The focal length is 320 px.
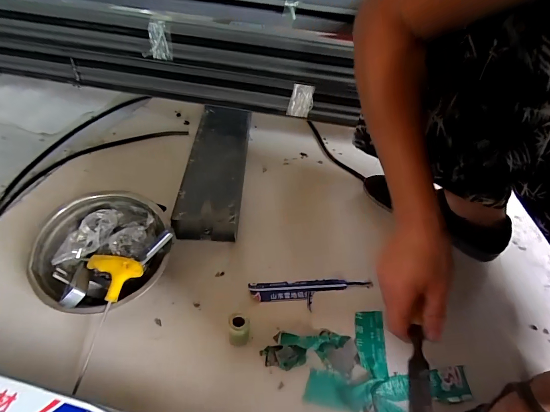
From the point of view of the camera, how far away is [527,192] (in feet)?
1.300

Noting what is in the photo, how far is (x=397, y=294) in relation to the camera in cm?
32.1

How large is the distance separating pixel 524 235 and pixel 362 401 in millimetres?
464

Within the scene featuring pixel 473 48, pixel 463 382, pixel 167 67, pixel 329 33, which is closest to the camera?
pixel 473 48

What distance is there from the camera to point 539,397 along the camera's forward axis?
343 mm

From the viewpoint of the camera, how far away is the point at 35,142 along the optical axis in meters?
0.689

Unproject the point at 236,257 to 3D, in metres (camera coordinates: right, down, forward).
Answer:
(-0.063, 0.084, 0.523)

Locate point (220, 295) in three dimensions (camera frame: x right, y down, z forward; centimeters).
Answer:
(-8.2, 13.4, 47.8)

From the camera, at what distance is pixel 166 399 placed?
1.231 feet

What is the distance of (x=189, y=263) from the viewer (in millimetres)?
507

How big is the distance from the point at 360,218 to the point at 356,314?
0.640ft

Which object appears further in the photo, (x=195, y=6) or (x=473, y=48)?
(x=195, y=6)

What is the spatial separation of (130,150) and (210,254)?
1.079ft

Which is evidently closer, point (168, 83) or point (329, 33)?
point (168, 83)

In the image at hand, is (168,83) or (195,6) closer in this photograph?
(168,83)

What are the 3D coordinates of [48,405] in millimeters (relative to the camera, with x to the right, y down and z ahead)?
(-216, 191, 303)

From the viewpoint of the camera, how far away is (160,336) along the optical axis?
43.2 cm

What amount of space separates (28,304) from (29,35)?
59.4cm

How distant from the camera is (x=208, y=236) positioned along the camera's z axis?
0.530 metres

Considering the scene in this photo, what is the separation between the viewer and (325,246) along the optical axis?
60.4 cm

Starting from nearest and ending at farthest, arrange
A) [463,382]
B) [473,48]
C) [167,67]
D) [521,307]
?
[473,48] → [463,382] → [521,307] → [167,67]

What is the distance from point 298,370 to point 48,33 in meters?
0.823

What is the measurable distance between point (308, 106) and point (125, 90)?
425 millimetres
